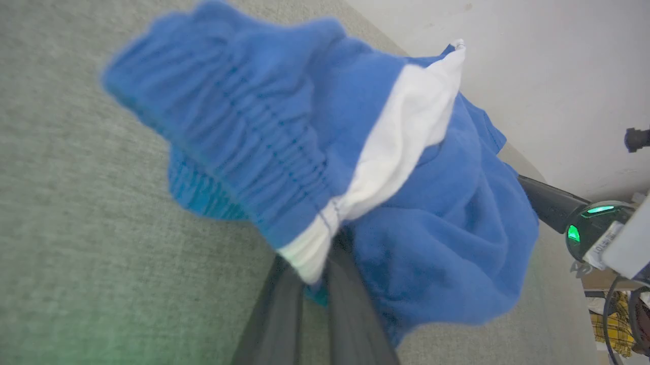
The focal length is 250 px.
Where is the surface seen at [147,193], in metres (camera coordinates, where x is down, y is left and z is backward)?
(0.006, 0.053, -0.074)

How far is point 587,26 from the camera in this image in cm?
32.5

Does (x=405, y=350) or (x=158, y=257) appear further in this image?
(x=405, y=350)

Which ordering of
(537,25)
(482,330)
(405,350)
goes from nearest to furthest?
(405,350) < (482,330) < (537,25)

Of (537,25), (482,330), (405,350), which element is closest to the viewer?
(405,350)

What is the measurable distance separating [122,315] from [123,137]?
51mm

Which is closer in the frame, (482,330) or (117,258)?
(117,258)

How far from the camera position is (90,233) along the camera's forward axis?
64 mm

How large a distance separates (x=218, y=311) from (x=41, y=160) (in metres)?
0.063

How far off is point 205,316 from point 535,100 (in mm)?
614

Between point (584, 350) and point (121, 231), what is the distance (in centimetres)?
40.3

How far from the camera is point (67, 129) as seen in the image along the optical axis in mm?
68

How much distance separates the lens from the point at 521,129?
0.541 meters

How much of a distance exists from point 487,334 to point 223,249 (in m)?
0.164

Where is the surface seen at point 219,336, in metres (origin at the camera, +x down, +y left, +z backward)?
(0.048, 0.031, -0.072)

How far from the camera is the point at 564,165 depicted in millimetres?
633

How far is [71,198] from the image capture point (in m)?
0.064

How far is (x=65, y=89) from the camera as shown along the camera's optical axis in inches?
2.80

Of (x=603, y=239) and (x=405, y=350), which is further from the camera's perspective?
(x=603, y=239)

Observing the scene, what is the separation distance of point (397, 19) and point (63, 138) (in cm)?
39.8

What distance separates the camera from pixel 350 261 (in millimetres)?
72

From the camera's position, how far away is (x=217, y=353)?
0.071 metres

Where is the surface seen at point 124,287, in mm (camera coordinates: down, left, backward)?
(30, 53, -64)
